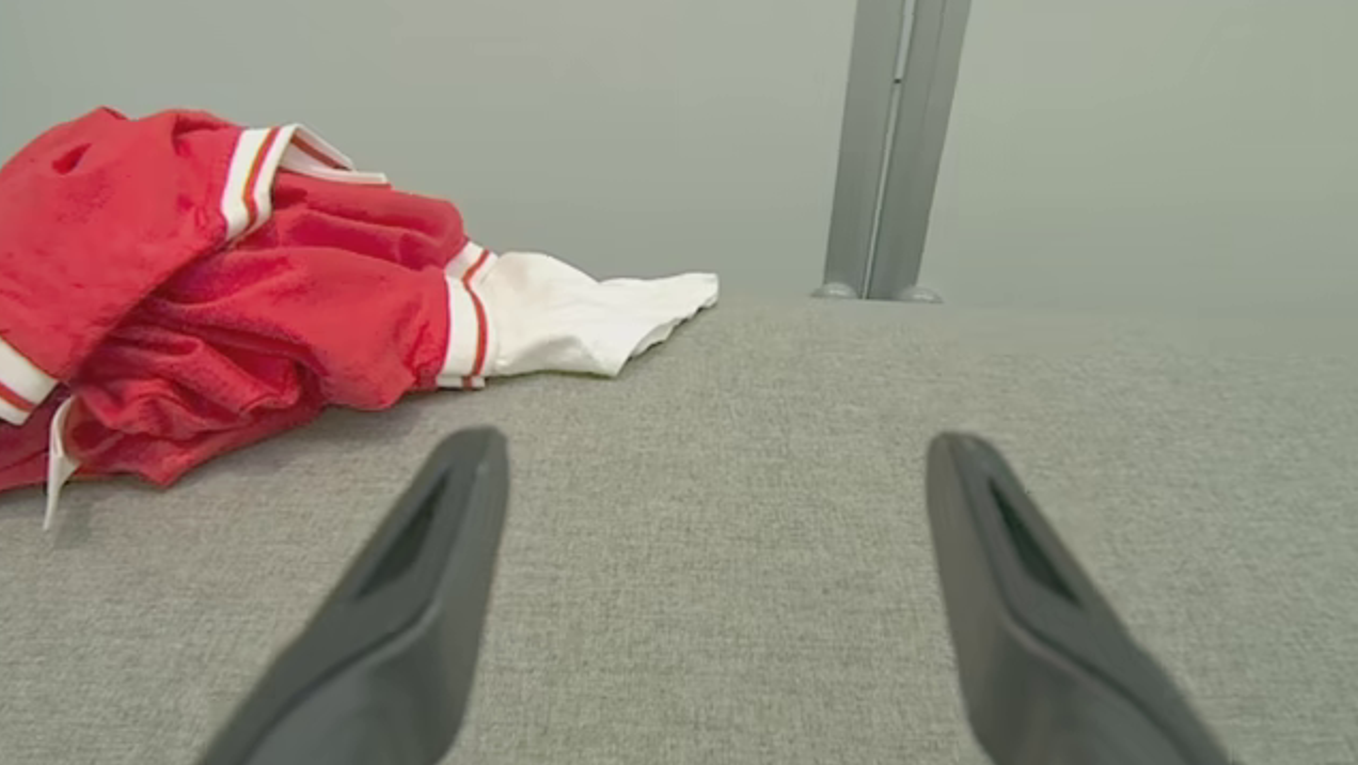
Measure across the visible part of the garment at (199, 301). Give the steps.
Real size ≈ 10.9 cm
Edges: (155, 115), (234, 445)
Size in the image = √((234 − 155)² + (445 − 115)²) = 339 px
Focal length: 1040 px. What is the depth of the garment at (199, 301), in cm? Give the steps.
Distance from the camera = focal length × real size ÷ size in the image = 1040 × 10.9 ÷ 339 = 33.4 cm
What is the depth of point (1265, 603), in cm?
28.8
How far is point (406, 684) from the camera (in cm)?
7.9
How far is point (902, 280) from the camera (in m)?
0.79
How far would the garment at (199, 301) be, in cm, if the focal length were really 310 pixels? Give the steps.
Distance from the camera = focal length × real size ÷ size in the image = 310 × 10.9 ÷ 339 = 10.0 cm
